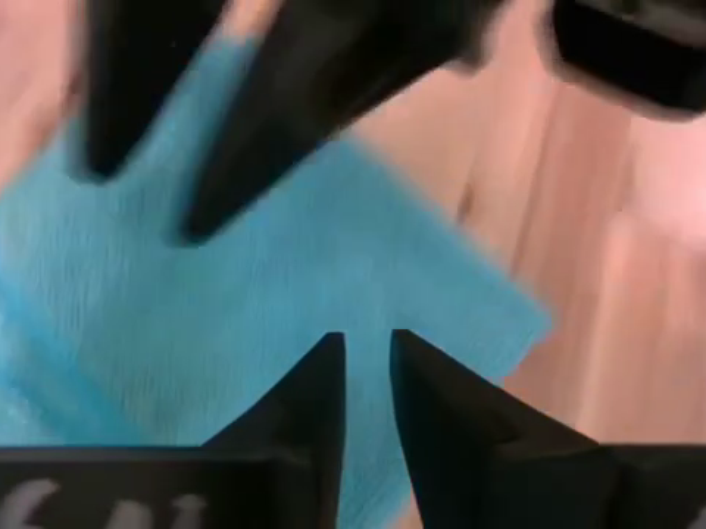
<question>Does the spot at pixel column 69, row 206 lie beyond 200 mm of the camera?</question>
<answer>no</answer>
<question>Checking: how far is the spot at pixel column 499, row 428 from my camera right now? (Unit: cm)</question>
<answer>6.3 cm</answer>
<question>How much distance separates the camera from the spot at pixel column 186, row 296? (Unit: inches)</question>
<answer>6.0 in</answer>
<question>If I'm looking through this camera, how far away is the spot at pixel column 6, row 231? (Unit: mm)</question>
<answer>149 mm</answer>
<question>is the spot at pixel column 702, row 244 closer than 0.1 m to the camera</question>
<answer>no</answer>
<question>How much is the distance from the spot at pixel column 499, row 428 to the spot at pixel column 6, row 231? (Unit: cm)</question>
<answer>16.2 cm</answer>
